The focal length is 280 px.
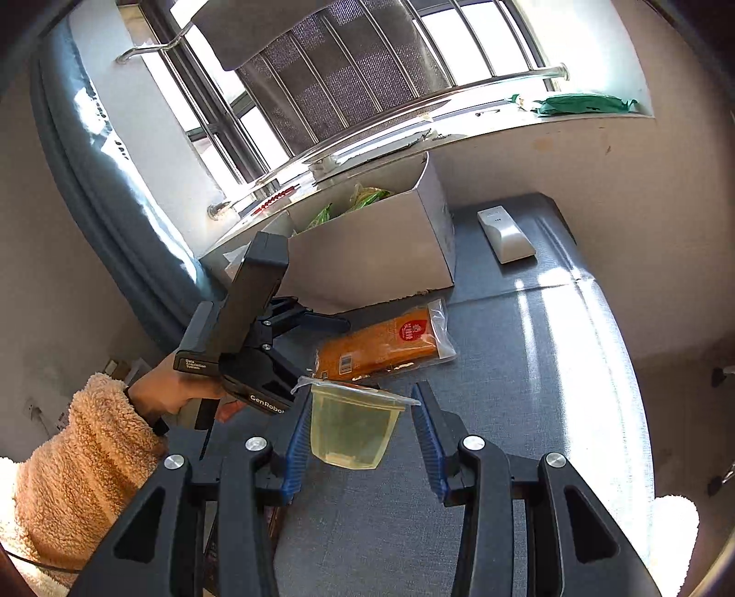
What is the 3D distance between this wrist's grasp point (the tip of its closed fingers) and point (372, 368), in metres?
0.133

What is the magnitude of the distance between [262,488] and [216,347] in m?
0.145

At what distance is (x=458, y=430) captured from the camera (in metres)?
0.085

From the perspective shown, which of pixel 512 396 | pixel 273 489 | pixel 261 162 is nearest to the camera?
pixel 273 489

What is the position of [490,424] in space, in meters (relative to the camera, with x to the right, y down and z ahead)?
(0.091, 0.076, 0.176)

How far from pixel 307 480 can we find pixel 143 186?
835mm

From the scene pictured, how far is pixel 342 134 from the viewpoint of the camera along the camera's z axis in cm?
80.2

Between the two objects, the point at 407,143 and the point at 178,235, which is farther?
the point at 178,235

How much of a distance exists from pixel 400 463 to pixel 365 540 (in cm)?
6.4

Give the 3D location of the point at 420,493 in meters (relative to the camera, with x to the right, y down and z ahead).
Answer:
(0.039, 0.119, 0.162)

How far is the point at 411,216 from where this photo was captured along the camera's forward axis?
0.257 m

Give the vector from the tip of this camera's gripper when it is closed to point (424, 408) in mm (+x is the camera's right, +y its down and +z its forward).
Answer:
(22, -3, -31)

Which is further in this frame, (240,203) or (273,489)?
(240,203)

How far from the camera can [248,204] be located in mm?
1071

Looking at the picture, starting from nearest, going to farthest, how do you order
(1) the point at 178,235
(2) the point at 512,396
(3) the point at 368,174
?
(2) the point at 512,396
(3) the point at 368,174
(1) the point at 178,235

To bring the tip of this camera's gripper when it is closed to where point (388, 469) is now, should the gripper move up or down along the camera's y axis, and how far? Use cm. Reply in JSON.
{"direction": "down", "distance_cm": 7.6}

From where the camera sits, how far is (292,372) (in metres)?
0.213

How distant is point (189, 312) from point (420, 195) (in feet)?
2.361

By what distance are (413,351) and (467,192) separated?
340mm

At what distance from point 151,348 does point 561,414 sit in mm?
1264

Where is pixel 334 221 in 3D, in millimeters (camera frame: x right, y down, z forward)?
(-28, -98, 278)

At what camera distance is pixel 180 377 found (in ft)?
0.616

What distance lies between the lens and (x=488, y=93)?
2.117 feet

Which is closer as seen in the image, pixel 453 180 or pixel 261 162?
pixel 453 180

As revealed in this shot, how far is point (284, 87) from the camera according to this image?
713 mm

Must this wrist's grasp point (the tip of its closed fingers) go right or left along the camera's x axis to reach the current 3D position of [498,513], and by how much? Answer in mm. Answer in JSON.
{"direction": "right", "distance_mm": 30}

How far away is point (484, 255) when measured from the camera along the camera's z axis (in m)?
0.321
